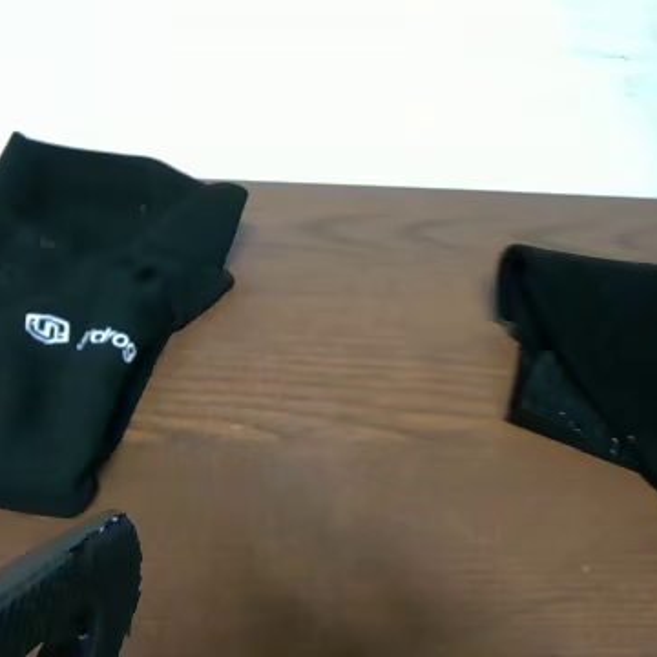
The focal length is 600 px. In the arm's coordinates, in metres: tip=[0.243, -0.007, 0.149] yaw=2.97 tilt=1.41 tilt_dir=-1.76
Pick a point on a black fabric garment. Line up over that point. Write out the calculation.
Black fabric garment: at (6, 307)
Going straight down, the gripper lands: below the image
Offset right in the image ≈ -0.217 m
Offset up in the image ≈ 0.219 m
Image right, in the arm's axes = (cos(yaw), sin(yaw)) = (cos(2.97), sin(2.97)) = (-0.985, 0.171)
Image up, in the arm's axes = (-sin(yaw), cos(yaw)) = (-0.171, -0.985)
Move = offset right · image right + offset up · image up = -0.217 · (-0.985, 0.171) + 0.219 · (-0.171, -0.985) = (0.176, -0.253) m
New position = tip + move = (0.243, -0.007) + (0.176, -0.253) = (0.419, -0.260) m
Distance to move = √(0.176² + (-0.253)²) = 0.308 m
Already lined up (within 0.02 m)? 0.308 ≥ 0.02, so no
